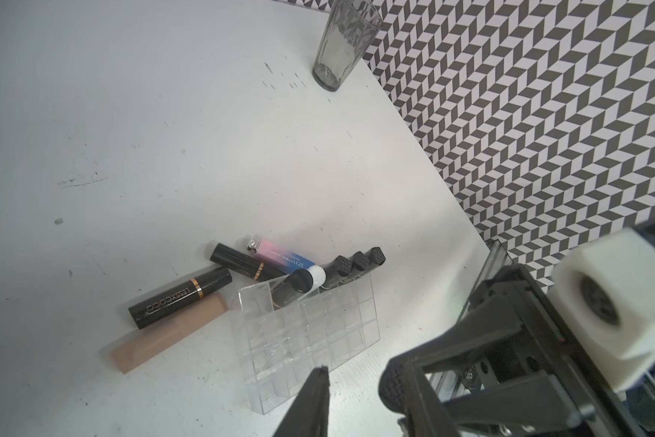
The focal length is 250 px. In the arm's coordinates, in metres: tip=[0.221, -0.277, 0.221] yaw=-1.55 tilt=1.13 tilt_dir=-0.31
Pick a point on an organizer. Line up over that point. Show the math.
Organizer: at (316, 332)
Spot straight below the gripper: (237, 387)
Gap right in the picture ≈ 0.080 m
Gap up in the picture ≈ 0.056 m
Picture right, in the arm's axes = (cos(yaw), sin(yaw)) = (cos(-1.55), sin(-1.55)) = (0.021, -1.000)
Picture up, in the arm's axes = (-sin(yaw), cos(yaw)) = (1.000, 0.021)
Move = gap right × picture right + gap up × picture up = 0.080 × (0.021, -1.000) + 0.056 × (1.000, 0.021) = (0.058, -0.079) m
Target = tip + move = (0.221, -0.277) + (0.058, -0.079) = (0.279, -0.356) m
Distance to move = √(0.058² + (-0.079)²) = 0.098 m
Lined up before the move (within 0.02 m)? 0.098 ≥ 0.02, so no
